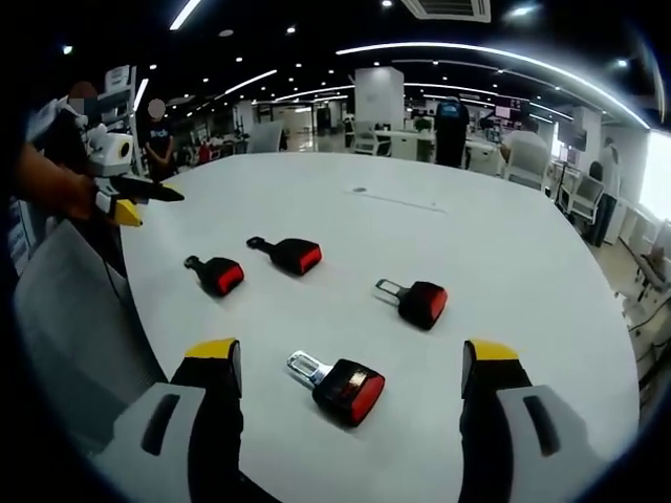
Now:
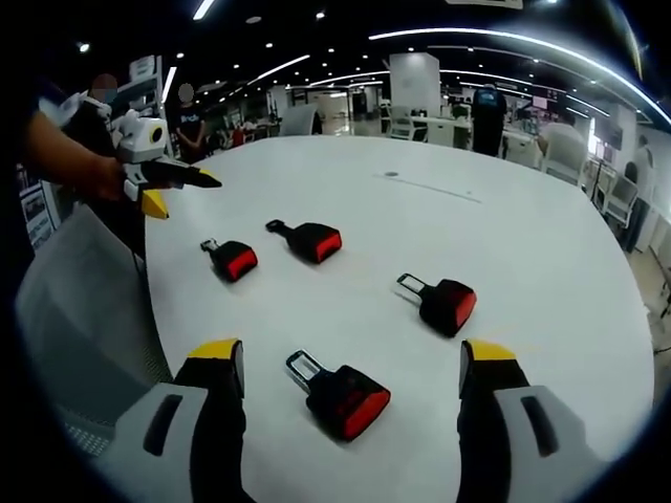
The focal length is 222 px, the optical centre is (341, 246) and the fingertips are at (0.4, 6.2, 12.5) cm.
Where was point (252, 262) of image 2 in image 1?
[239, 277]
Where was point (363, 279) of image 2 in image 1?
[344, 286]
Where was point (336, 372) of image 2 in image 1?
[334, 366]
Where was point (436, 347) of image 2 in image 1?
[416, 339]
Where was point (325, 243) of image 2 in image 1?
[307, 256]
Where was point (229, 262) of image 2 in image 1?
[218, 277]
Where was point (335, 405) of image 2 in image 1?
[338, 394]
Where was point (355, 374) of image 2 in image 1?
[352, 365]
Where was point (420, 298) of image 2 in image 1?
[398, 299]
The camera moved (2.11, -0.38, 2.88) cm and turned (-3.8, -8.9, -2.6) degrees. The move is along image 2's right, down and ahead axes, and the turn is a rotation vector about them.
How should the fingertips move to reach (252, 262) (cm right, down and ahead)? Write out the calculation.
In image 1: (239, 277)
Lens distortion: too large to triangulate
Depth by eye ≈ 28.5 cm
Right of the camera ≈ -12.2 cm
Down from the camera ≈ 2.2 cm
Offset = (right, down, depth) - fingertips = (-12.2, 2.2, 28.5) - (0.4, 6.2, 12.5) = (-12.6, -4.0, 16.0) cm
Between the fingers? no
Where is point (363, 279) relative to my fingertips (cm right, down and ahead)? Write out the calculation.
In image 1: (344, 286)
Lens distortion: small
Corrected for the turn = (344, 286) rotated by (3.8, 8.9, 2.6) degrees = (377, 272)
Parallax in x = 377 - 363 = 14 px
Pixels from centre = 377 - 341 = 36 px
Depth = (focal length · move right - pixels from centre · move ahead) / parallax = (222 · 2.11 - 36 · 2.88) / 14 = (468.42 - 103.68) / 14 = 364.74 / 14 = 26.1 cm
Right of the camera = (x - centre x) · depth / focal length = (363 - 341) · 26.1 / 222 = 2.6 cm
Down from the camera = (y - centre y) · depth / focal length = (279 - 246) · 26.1 / 222 = 3.9 cm
Offset = (right, down, depth) - fingertips = (2.6, 3.9, 26.1) - (0.4, 6.2, 12.5) = (2.2, -2.3, 13.6) cm
Between the fingers? no
